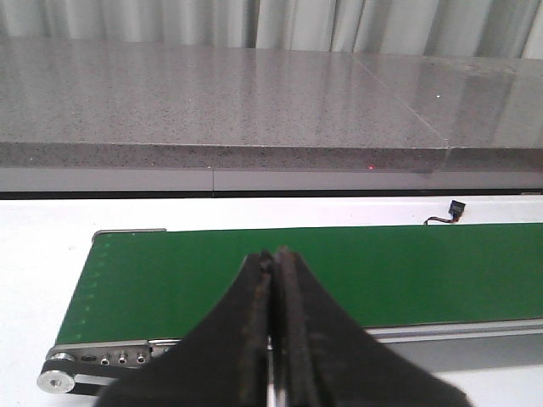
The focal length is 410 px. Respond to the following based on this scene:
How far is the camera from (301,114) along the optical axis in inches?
29.82

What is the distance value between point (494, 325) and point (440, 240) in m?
0.121

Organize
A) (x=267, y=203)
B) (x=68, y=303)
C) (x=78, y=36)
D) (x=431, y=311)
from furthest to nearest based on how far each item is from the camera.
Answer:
(x=78, y=36)
(x=267, y=203)
(x=68, y=303)
(x=431, y=311)

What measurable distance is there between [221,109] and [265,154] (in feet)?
0.526

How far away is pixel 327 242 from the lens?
0.478m

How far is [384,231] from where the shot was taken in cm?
50.5

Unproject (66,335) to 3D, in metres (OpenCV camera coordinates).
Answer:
(-0.171, 0.126, 0.350)

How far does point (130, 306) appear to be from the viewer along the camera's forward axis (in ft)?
1.255

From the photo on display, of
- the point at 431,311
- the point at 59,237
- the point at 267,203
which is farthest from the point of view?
the point at 267,203

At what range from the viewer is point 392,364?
2.57 inches

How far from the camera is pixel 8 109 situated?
26.66 inches

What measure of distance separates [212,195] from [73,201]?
0.209m

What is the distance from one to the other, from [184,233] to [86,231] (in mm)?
184

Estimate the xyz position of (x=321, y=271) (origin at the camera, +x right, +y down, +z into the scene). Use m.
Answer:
(0.051, 0.091, 0.436)

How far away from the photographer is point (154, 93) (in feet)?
2.603

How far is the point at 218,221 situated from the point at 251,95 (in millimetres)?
315

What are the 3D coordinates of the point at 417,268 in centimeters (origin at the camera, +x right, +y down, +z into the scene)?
(15.7, 9.0, 44.9)

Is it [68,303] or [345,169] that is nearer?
[68,303]

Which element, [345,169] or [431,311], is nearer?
[431,311]

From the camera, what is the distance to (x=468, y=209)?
690 millimetres

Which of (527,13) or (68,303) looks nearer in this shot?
(68,303)

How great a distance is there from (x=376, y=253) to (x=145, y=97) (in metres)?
0.518

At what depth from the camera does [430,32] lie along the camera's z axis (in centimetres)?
127.8
